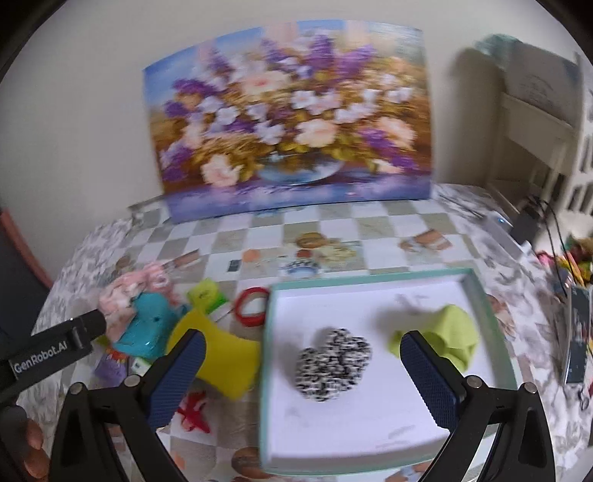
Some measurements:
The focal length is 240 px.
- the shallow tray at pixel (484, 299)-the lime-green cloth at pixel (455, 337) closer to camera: The lime-green cloth.
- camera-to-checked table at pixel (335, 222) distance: 0.43m.
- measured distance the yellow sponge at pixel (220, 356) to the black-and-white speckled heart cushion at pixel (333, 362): 0.12m.
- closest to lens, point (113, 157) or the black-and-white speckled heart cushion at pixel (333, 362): The black-and-white speckled heart cushion at pixel (333, 362).
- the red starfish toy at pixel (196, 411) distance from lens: 0.21m.
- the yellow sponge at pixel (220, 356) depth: 0.21m.
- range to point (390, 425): 0.17m.
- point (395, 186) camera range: 0.45m.
